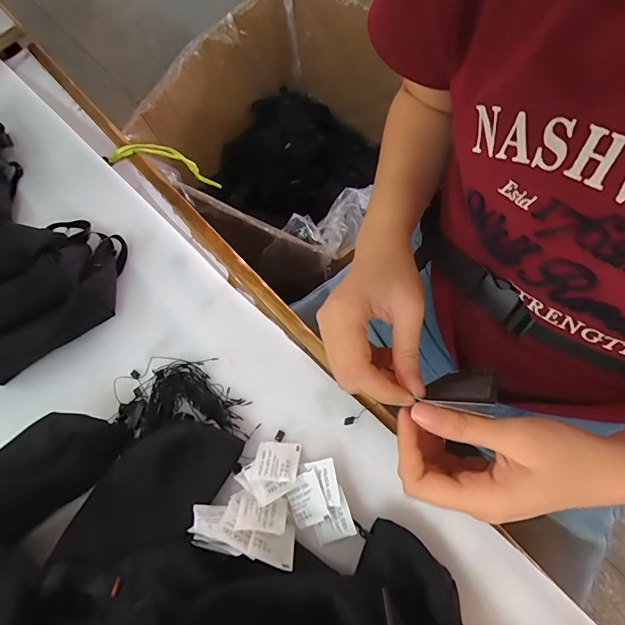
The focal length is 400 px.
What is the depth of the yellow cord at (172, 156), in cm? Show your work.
Edges: (104, 157), (220, 184)
Actual size: about 17.2 cm
Apparent size = sqrt((220 - 104)^2 + (184 - 157)^2) = 119 px
Distance = focal length * actual size / apparent size = 400 * 17.2 / 119 = 57.8 cm
